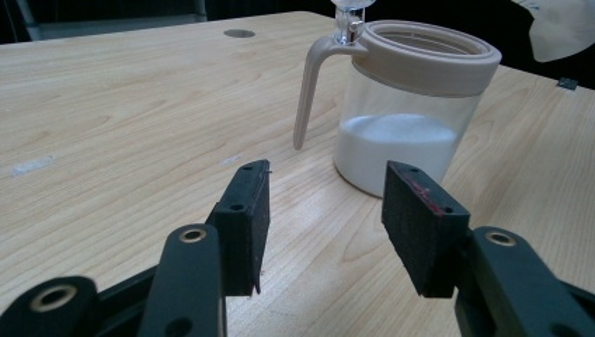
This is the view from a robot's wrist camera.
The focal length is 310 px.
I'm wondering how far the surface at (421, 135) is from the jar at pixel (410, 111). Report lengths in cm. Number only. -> 1.7
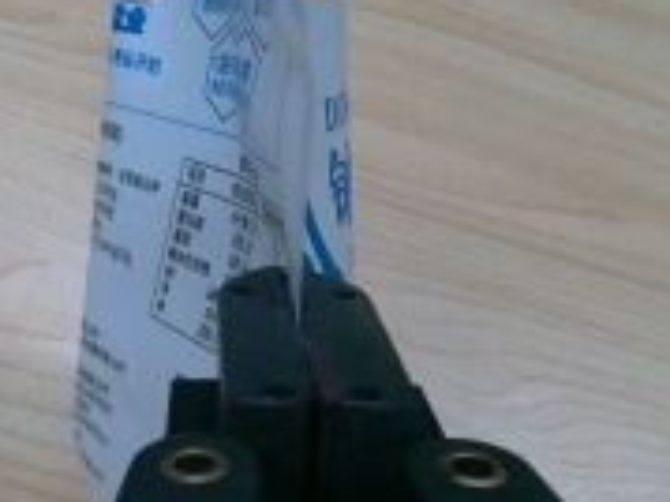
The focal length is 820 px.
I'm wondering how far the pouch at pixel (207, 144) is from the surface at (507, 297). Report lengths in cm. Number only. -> 15.1
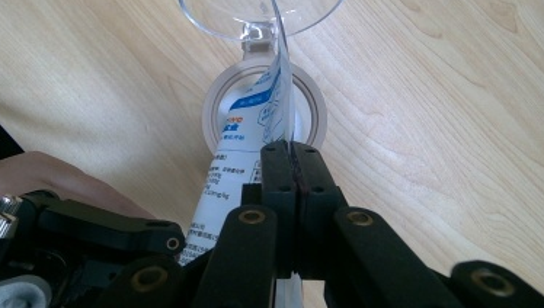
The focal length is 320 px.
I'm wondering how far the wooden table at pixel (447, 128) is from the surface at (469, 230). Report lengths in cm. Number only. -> 10.1
